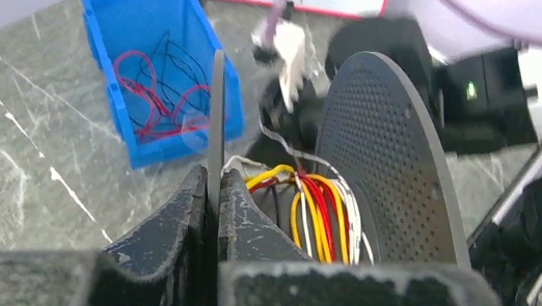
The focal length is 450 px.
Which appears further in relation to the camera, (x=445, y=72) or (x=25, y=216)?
(x=25, y=216)

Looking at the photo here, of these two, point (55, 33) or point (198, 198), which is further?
point (55, 33)

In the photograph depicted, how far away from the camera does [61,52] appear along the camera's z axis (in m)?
0.66

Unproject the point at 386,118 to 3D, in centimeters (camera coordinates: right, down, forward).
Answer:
(4.3, -1.3, 17.3)

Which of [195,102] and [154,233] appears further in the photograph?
[195,102]

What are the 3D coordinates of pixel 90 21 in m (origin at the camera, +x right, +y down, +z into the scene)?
(-0.237, -0.173, 0.560)

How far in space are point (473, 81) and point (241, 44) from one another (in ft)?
1.42

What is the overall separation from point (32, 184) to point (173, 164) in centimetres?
17.9

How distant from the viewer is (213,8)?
2.510ft

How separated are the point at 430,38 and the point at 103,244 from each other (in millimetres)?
672

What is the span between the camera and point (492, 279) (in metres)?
0.58

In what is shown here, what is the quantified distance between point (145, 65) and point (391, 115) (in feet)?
1.86

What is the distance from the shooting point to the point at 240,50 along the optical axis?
72.2cm

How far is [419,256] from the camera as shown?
0.15m

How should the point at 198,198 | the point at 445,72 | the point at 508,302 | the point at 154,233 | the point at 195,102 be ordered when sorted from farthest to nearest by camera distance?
the point at 195,102
the point at 508,302
the point at 445,72
the point at 198,198
the point at 154,233

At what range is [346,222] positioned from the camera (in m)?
0.17

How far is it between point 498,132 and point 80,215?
0.46m

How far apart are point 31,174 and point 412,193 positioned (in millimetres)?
536

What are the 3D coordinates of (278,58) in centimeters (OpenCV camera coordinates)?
(0.6, -8.6, 40.6)

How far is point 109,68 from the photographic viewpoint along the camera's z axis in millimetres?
524

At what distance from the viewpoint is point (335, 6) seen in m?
0.76

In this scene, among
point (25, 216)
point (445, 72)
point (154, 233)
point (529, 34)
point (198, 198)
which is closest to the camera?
point (154, 233)

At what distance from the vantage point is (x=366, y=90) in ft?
0.63
